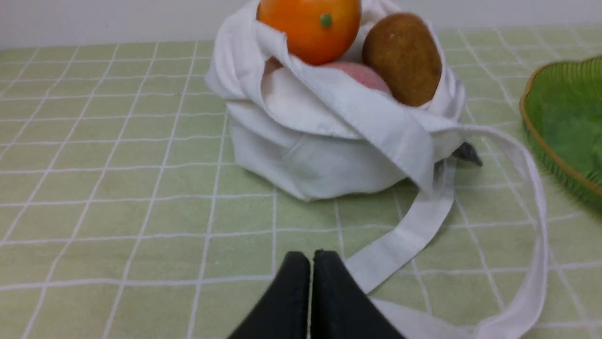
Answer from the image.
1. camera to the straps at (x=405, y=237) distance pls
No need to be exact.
~0.31 meters.
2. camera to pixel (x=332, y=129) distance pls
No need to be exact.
~0.24 meters.
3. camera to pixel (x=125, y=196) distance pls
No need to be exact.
~0.34 meters.
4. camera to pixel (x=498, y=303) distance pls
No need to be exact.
~0.27 meters.
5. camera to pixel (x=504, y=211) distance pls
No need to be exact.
~0.34 meters.
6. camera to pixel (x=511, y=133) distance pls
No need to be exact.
~0.40 meters.
